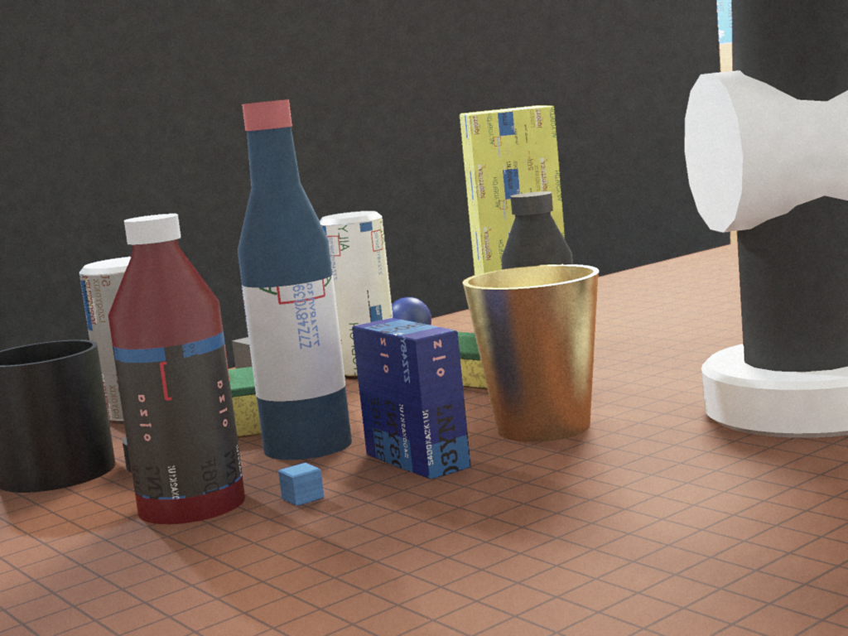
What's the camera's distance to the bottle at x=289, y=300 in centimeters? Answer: 77.7
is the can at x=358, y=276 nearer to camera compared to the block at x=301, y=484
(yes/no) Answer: no
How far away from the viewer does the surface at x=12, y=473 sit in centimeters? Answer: 78.7
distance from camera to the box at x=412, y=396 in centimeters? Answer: 72.6
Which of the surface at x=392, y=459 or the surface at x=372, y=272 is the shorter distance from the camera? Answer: surface at x=392, y=459
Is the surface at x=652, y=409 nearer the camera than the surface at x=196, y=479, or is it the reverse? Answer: surface at x=196, y=479
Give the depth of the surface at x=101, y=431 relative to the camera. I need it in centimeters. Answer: 80.7
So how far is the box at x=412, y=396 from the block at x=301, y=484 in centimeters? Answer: 8.4
